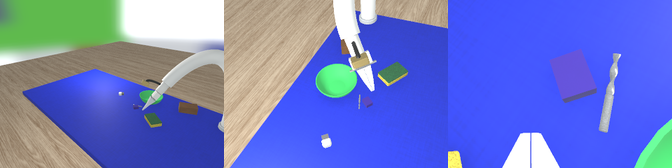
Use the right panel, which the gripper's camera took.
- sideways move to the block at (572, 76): 3.1 centimetres right
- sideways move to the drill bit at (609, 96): 5.7 centimetres right
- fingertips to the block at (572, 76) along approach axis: 1.2 centimetres
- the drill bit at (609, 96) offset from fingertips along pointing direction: 0.6 centimetres
